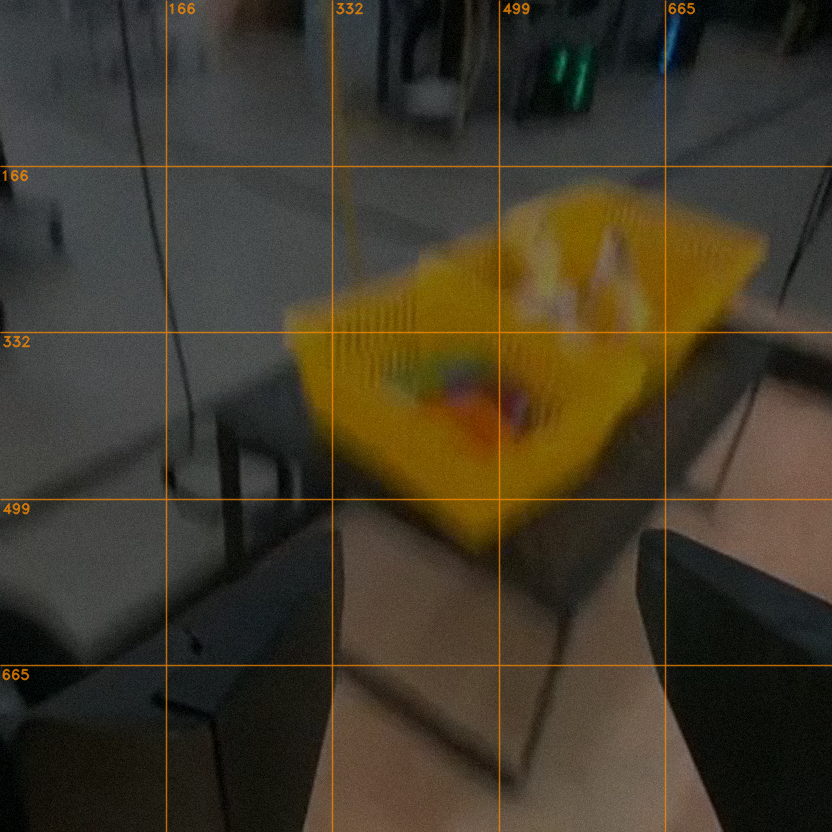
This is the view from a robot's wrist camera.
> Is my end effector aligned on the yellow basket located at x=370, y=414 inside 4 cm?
no
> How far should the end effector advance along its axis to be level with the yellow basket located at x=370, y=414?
22.7 cm ahead.
